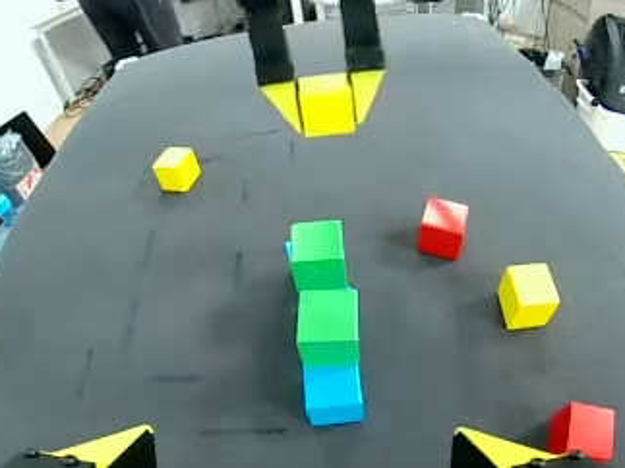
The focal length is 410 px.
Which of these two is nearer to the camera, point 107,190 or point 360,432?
point 360,432

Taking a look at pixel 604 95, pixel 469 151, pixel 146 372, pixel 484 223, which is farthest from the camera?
pixel 604 95

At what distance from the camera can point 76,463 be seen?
0.066 m

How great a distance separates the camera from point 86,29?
2.605m

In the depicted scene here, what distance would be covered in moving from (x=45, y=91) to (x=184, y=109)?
2649mm

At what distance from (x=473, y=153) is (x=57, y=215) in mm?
439

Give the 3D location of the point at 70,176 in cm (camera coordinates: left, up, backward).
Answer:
(29.7, 7.9, -44.0)

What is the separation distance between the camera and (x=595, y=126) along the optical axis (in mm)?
1432

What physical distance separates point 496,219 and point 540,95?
0.255 meters

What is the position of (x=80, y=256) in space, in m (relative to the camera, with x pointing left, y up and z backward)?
(0.217, -0.016, -0.338)

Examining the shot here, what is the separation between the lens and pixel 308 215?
13.00 inches

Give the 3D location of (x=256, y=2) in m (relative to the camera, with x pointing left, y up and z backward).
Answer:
(0.029, 0.128, -0.197)

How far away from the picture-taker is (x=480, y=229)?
29.9 centimetres

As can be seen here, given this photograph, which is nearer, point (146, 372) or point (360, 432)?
point (360, 432)

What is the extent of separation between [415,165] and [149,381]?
0.283m

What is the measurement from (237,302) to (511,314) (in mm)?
186

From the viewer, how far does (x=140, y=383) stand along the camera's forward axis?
0.244 meters

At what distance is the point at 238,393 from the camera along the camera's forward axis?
23.4 cm

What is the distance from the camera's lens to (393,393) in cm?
22.2

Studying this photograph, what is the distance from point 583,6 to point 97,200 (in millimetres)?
1984

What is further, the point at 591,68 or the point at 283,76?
the point at 591,68

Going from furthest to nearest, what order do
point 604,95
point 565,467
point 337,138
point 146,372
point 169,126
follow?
point 604,95 > point 169,126 > point 337,138 > point 146,372 > point 565,467

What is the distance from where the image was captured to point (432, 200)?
0.929 ft
